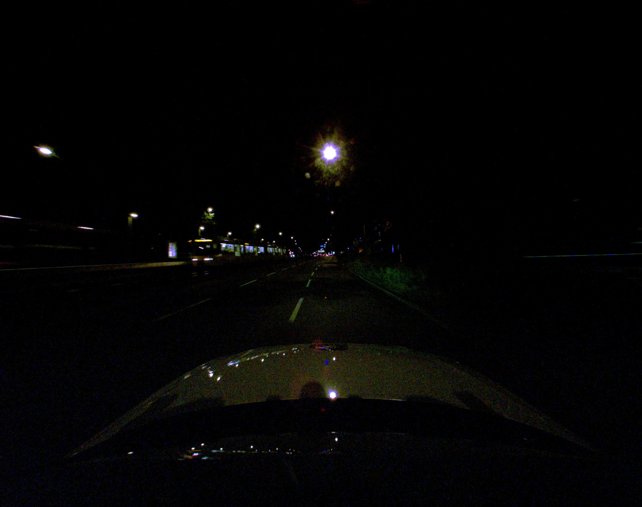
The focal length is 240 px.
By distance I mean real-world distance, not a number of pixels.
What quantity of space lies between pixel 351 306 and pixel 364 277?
7149mm

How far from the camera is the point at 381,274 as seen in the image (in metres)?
12.9

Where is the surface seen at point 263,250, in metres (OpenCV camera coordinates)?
(-11.27, -0.26, 43.72)

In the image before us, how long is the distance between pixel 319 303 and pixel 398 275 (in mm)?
4620

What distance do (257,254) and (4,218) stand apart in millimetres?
27897

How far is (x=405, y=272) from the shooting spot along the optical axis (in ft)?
36.8

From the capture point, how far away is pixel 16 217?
1206 cm

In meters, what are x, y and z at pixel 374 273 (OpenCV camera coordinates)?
(2.75, 1.20, 13.48)

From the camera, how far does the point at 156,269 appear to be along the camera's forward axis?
21745 millimetres

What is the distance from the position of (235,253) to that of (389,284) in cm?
2526

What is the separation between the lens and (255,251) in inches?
1512

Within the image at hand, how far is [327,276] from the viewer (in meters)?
16.3

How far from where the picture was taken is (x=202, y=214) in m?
48.4

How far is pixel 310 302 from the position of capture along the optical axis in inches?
302

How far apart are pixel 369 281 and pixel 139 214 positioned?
37772 mm

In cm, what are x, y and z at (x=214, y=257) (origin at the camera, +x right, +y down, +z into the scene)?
(-1185, 59, 2569)

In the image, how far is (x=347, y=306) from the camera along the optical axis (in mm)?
7057
